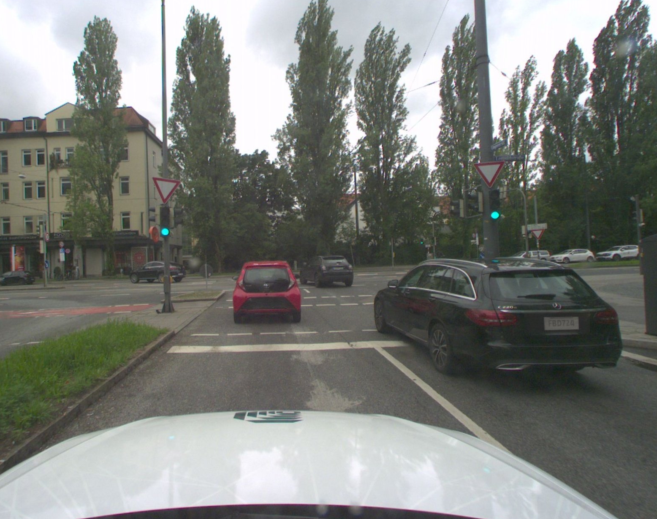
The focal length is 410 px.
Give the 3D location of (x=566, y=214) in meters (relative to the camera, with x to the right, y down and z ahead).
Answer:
(29.02, -5.58, 57.05)

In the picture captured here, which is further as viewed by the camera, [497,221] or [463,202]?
[497,221]

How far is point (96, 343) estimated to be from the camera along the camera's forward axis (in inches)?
211

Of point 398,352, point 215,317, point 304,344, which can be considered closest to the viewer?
point 398,352

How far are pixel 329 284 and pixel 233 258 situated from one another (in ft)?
112

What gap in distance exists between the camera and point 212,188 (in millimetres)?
39367

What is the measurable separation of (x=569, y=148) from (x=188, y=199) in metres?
45.1

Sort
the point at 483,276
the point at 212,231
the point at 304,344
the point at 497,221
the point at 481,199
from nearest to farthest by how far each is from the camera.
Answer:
1. the point at 483,276
2. the point at 304,344
3. the point at 212,231
4. the point at 481,199
5. the point at 497,221

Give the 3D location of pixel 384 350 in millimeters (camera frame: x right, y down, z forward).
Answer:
(828, 1418, 6731)

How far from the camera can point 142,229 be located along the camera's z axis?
47.1 metres

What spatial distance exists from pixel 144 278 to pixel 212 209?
45.1 feet

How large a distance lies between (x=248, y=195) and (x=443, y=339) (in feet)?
209

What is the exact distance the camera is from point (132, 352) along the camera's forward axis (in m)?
5.56

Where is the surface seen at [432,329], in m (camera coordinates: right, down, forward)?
(1.37, 0.95, 5.96)

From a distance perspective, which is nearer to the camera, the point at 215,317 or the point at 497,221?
the point at 215,317

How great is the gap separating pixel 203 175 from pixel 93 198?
16800mm

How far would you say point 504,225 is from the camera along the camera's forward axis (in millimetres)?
56198

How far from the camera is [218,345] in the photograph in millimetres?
6930

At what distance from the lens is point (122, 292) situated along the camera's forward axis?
2002 centimetres

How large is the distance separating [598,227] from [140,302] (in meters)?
59.7

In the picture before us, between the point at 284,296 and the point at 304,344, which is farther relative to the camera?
the point at 284,296

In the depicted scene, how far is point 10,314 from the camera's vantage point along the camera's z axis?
12.2m

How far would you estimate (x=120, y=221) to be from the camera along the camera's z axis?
46754 millimetres
